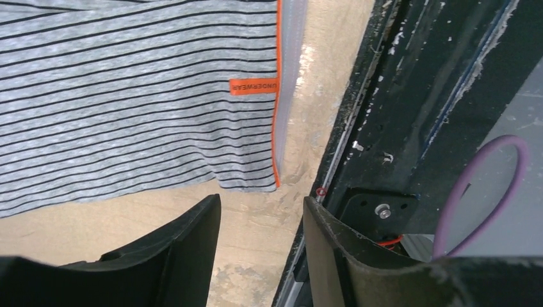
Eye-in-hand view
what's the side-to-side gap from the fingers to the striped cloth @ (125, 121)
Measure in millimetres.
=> 88 millimetres left.
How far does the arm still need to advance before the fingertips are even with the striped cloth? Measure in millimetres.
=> 51 millimetres.
